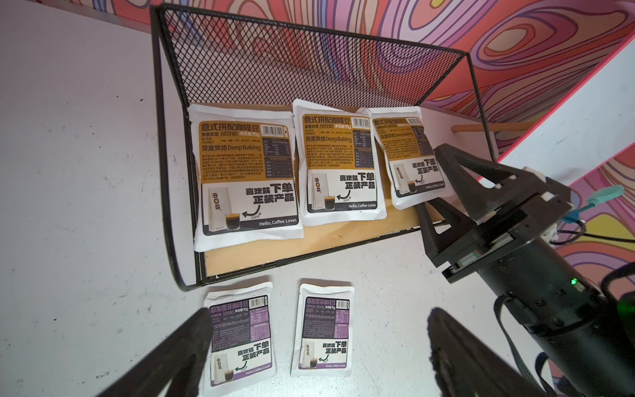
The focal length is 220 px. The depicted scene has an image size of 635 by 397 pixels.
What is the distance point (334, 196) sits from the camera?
22.1cm

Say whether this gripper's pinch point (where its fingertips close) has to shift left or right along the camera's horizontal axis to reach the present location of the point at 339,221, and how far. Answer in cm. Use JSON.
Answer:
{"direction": "right", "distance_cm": 2.2}

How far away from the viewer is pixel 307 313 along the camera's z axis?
13.82 inches

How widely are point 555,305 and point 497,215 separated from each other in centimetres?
7.2

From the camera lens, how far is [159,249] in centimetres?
31.2

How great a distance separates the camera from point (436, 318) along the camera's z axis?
0.09 m

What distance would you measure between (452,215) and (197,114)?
0.28 metres

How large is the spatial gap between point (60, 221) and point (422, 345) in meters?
0.58

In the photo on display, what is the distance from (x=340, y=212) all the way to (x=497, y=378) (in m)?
0.17

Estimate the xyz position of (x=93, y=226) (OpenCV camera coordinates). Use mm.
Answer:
(-296, 38, 293)

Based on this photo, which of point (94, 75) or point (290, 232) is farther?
point (94, 75)

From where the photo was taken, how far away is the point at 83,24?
0.35 meters

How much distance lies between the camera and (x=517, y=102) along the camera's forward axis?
2.019 feet

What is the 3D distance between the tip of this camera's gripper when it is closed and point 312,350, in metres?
0.30

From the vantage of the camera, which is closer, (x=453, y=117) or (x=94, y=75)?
(x=94, y=75)

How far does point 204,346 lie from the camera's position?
0.09 meters

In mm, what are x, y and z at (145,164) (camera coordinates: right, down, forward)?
(-257, -43, 331)

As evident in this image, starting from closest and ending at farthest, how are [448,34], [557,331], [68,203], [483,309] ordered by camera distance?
[557,331] → [68,203] → [448,34] → [483,309]

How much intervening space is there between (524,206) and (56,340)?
0.50 metres

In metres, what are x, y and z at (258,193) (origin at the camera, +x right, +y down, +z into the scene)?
(-0.052, -0.002, 0.196)

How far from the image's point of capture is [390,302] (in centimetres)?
41.2

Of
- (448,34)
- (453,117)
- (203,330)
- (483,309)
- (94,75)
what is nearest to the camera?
(203,330)

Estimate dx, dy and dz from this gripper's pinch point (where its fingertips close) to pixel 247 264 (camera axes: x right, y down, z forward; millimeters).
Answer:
(-60, 5, 96)

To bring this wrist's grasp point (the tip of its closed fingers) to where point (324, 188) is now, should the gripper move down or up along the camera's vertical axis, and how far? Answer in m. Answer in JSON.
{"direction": "up", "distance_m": 0.057}

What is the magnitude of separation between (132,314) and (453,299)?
554mm

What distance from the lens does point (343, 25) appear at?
16.44 inches

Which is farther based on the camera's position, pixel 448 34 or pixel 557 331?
pixel 448 34
